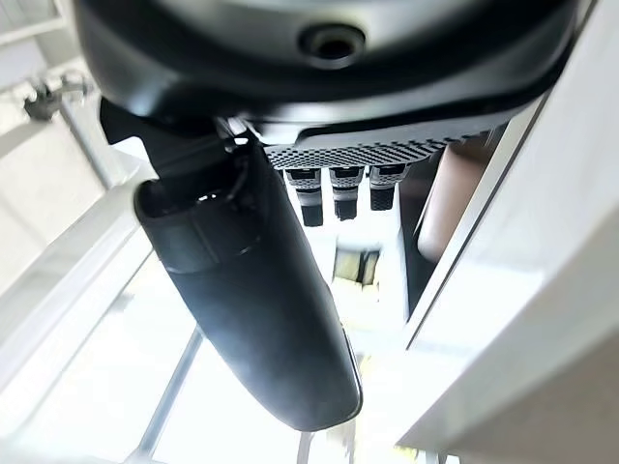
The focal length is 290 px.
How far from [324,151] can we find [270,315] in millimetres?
43

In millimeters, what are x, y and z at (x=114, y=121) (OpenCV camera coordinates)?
(-35, -22, 52)

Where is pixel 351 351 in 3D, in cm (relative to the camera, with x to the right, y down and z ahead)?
(1.4, 3.7, 10.0)

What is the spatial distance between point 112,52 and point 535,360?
0.303 m

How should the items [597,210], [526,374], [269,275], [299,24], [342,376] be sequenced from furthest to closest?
1. [526,374]
2. [597,210]
3. [342,376]
4. [269,275]
5. [299,24]

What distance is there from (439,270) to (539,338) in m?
0.109

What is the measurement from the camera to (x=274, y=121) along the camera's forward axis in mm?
52

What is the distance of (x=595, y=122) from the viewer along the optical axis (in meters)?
0.131

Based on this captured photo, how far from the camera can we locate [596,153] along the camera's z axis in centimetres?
12.8

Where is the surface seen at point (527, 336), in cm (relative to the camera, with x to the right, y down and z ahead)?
(15.3, 6.6, 20.5)

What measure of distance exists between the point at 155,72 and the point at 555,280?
0.206 meters

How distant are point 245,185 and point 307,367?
0.178 ft

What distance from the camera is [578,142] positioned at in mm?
140

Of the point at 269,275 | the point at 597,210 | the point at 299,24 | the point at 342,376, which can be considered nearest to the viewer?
the point at 299,24

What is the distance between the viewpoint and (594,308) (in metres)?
0.173

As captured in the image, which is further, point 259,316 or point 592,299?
point 592,299

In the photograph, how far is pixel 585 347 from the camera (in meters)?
0.209

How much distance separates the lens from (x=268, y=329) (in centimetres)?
7.2

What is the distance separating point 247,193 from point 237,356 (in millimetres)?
44

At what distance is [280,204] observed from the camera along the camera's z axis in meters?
0.064

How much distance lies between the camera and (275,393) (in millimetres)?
87

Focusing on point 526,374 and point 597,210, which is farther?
point 526,374

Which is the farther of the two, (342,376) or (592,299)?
(592,299)
